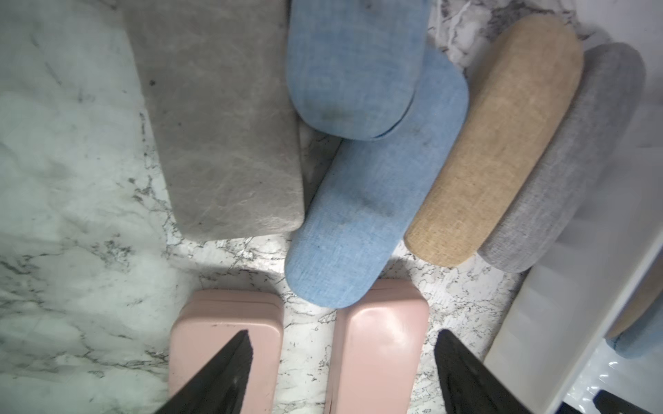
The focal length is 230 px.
Query: From the camera's point of view, which is nearer: the spot at pixel 343,33 or the rounded grey case at pixel 566,171? Answer in a sentence.
Result: Measured from the camera, the closer of the spot at pixel 343,33 and the rounded grey case at pixel 566,171 is the spot at pixel 343,33.
Query: From the camera's point of view, which is nearer: the tray at pixel 384,343 or the sand-coloured case at pixel 498,143? Answer in a sentence.
Result: Measured from the camera, the closer of the tray at pixel 384,343 and the sand-coloured case at pixel 498,143 is the sand-coloured case.
Query: From the camera's point of view, which is nearer: the flat grey case at pixel 223,136 or the long blue case at pixel 377,200? Answer in a sentence.
Result: Measured from the camera, the closer of the flat grey case at pixel 223,136 and the long blue case at pixel 377,200 is the flat grey case.
Query: From the camera's point of view, which is nearer: the spot at pixel 365,210 or the spot at pixel 421,248? Answer in a sentence.
Result: Measured from the camera, the closer of the spot at pixel 365,210 and the spot at pixel 421,248 is the spot at pixel 365,210.
Query: From the camera's point of view, which is nearer: the spot at pixel 459,59 or the spot at pixel 524,294? Answer in a sentence.
Result: Measured from the camera, the closer of the spot at pixel 459,59 and the spot at pixel 524,294 is the spot at pixel 459,59.
Query: From the camera's point of view, which is nearer: the spot at pixel 373,317 or the spot at pixel 328,348? Answer in a sentence.
Result: Measured from the camera, the closer of the spot at pixel 373,317 and the spot at pixel 328,348 is the spot at pixel 373,317.
